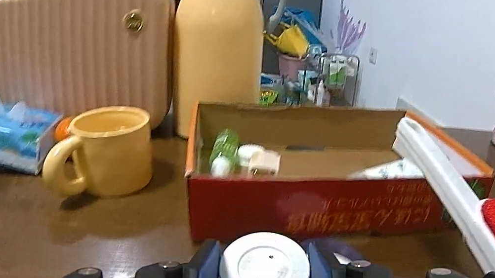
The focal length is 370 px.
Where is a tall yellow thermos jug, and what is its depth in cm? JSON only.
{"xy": [218, 41], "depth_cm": 50.3}
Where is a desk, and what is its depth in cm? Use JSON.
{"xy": [11, 239], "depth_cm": 29.7}
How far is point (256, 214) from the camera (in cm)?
32.3
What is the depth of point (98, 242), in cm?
31.8
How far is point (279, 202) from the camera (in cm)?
32.0
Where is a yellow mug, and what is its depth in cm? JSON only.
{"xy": [109, 152], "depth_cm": 36.8}
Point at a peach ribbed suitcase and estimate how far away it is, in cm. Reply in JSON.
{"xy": [80, 46], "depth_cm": 46.6}
